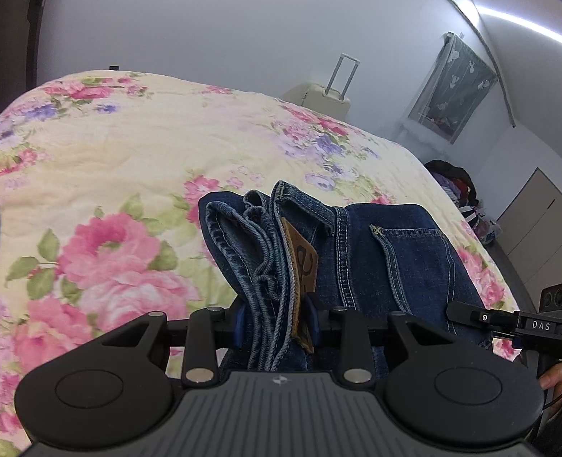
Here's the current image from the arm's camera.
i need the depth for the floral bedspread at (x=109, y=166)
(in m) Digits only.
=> 0.402
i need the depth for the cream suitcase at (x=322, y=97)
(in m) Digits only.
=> 1.804
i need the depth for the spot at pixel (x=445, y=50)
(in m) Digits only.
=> 1.729
